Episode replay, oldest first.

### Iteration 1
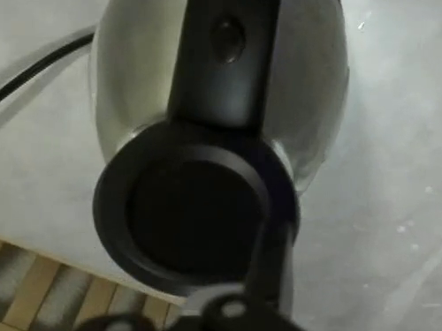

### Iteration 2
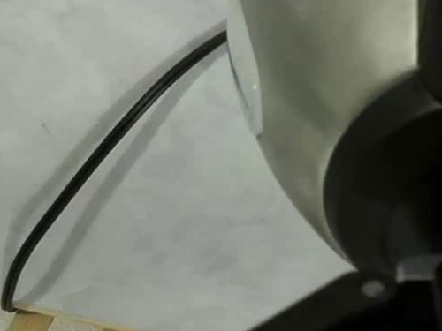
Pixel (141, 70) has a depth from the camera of 39.7 cm.
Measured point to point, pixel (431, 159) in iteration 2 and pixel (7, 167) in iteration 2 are 35.3 cm apart.
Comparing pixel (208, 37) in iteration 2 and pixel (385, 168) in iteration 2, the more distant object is pixel (208, 37) in iteration 2.
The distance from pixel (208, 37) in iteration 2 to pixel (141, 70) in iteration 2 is 4.6 cm.
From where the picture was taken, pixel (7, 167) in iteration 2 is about 45.0 cm away.
